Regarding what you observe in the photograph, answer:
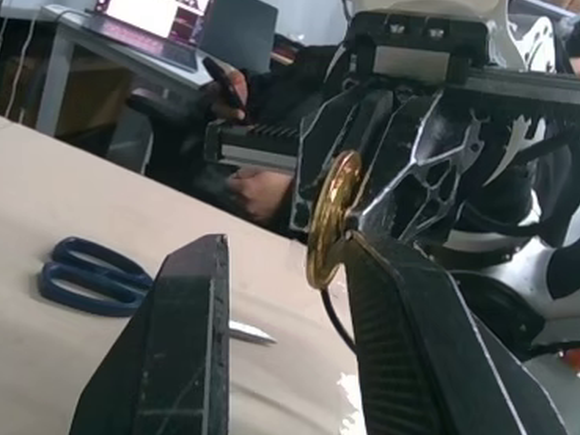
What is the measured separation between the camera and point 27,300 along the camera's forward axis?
13.82 inches

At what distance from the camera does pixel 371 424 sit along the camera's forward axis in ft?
0.256

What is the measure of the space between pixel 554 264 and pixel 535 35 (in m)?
0.154

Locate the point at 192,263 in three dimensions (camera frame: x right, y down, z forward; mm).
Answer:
(-14, 6, 86)

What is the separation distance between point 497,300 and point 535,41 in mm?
150

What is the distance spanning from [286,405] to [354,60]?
248mm

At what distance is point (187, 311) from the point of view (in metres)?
0.073

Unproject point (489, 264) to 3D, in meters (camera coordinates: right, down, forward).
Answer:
(0.103, 0.024, 0.332)

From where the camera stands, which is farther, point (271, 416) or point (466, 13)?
point (271, 416)

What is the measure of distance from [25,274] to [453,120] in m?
0.293

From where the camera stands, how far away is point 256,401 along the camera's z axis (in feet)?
1.207

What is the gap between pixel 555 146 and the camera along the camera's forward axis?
22.8 centimetres

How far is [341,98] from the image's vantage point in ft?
0.583

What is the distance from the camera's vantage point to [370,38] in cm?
18.7

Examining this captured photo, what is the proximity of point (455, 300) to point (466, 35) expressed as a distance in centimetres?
12.2

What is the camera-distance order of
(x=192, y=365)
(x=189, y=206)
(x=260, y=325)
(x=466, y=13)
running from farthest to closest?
(x=189, y=206) → (x=260, y=325) → (x=466, y=13) → (x=192, y=365)

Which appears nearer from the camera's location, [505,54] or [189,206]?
[505,54]

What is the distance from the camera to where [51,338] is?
1.085 ft

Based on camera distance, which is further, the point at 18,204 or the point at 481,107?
the point at 18,204

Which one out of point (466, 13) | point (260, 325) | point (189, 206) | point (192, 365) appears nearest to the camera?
point (192, 365)

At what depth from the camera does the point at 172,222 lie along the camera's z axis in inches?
21.55

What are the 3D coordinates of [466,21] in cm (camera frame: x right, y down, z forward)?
(4.9, -5.5, 17.9)

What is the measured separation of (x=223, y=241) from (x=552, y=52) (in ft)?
0.740
